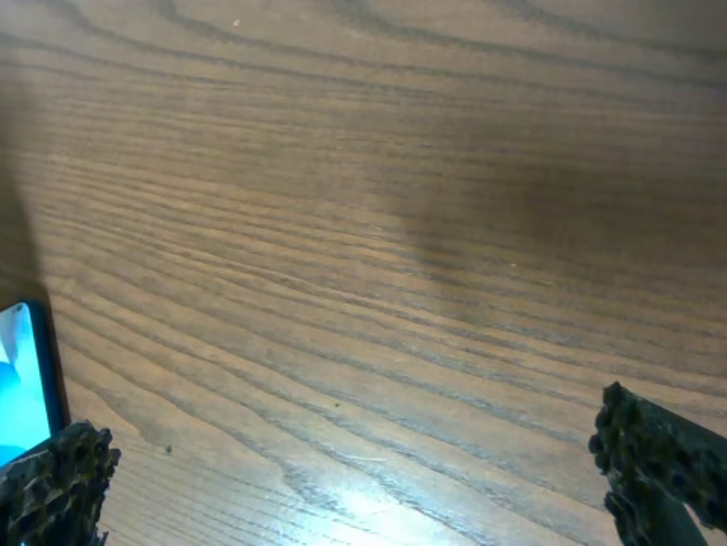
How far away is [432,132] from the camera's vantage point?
0.227 meters

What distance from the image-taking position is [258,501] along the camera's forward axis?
0.221 metres

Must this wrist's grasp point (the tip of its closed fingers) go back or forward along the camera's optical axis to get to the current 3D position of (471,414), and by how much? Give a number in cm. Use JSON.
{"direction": "forward", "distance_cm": 10.9}

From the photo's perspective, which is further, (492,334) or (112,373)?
(112,373)

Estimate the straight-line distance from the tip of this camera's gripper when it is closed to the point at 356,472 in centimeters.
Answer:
12.8

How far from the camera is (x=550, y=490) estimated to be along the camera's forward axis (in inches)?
7.55

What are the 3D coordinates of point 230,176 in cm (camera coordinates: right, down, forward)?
(-6.9, -5.0, 25.3)

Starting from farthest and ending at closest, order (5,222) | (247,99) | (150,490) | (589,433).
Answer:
1. (5,222)
2. (247,99)
3. (150,490)
4. (589,433)

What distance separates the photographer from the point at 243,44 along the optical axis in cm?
26.5

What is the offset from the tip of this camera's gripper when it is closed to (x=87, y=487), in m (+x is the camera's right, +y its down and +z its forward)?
(-0.045, 0.005, -0.007)

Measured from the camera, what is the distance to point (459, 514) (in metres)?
0.198

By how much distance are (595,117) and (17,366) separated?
1.035 feet

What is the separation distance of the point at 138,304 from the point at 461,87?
7.71 inches

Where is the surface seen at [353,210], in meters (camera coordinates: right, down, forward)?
(-0.005, -0.030, 0.232)

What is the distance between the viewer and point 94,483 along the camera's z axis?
9.0 cm

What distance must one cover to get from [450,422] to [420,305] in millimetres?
50

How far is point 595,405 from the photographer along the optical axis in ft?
0.631

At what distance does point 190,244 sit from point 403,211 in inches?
4.47

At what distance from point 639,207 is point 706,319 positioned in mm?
48

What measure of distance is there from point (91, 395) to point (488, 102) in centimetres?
24.9

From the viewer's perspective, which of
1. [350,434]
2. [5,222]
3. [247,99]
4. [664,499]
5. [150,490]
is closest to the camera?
[664,499]

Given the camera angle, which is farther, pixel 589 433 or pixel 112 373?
pixel 112 373

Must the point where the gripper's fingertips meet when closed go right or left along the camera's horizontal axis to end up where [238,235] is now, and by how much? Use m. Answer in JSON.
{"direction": "left", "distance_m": 0.057}

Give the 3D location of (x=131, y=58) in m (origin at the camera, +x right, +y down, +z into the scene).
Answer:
(-0.140, -0.130, 0.286)

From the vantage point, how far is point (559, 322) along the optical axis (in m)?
0.200

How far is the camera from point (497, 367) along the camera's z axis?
0.669 ft

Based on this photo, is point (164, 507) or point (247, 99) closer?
point (164, 507)
